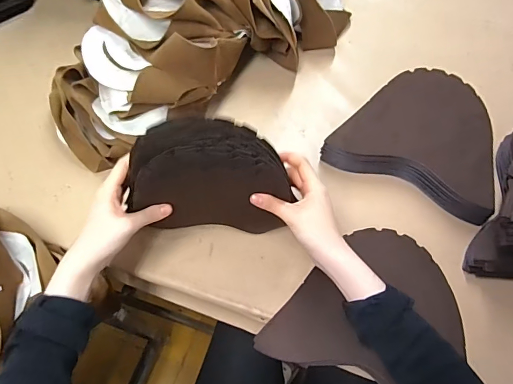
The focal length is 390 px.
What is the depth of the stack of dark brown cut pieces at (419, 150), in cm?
61.2
